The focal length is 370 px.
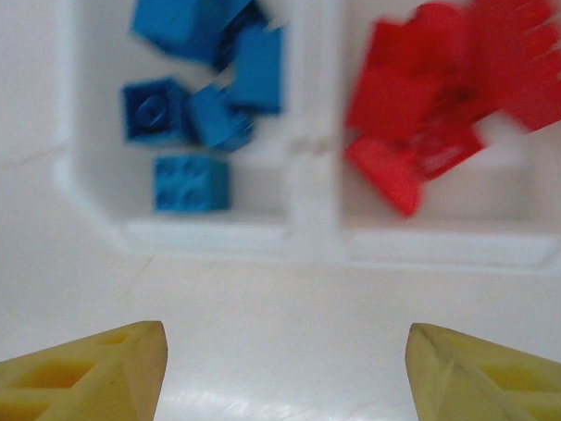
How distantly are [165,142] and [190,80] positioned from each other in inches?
2.01

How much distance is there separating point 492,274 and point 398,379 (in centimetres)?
8.3

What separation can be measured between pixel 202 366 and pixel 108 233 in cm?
10.9

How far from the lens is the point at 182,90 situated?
0.197 meters

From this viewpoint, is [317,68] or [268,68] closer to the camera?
[317,68]

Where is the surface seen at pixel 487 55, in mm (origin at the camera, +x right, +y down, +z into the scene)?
(89, -67, 154)

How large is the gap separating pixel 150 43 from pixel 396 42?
4.71 inches

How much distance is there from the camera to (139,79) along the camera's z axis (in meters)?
0.210

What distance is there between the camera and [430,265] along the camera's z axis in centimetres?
17.2

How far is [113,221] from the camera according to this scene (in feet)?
0.649

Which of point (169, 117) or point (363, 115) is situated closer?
point (363, 115)

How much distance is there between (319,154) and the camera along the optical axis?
0.143 metres

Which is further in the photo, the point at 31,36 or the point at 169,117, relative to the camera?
the point at 31,36

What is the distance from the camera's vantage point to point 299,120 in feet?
0.476

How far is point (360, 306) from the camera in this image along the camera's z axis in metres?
0.219

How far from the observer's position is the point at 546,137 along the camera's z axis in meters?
0.193

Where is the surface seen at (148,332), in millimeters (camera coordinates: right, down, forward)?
(-30, 28, 84)

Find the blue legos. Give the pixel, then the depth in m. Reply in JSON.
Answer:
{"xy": [202, 93], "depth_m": 0.200}
